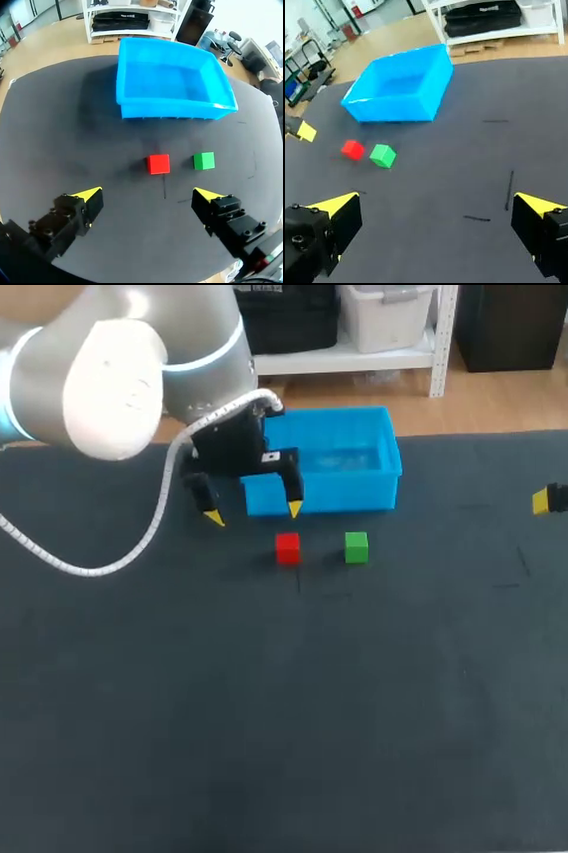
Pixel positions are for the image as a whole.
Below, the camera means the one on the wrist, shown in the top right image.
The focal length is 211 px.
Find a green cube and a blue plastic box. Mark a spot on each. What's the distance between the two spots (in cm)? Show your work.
Green cube: pixel (381, 154), depth ≈ 35.6 cm
Blue plastic box: pixel (400, 86), depth ≈ 52.8 cm
Gap across the image ≈ 14.9 cm
Depth gap = 52.8 − 35.6 = 17.2 cm
Total distance = √(gap across the image² + depth gap²) = √(14.9² + 17.2²) = 22.8 cm
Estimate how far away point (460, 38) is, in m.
1.851
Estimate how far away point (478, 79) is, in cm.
43.3
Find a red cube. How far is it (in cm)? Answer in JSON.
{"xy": [353, 150], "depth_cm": 40.1}
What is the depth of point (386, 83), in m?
0.560
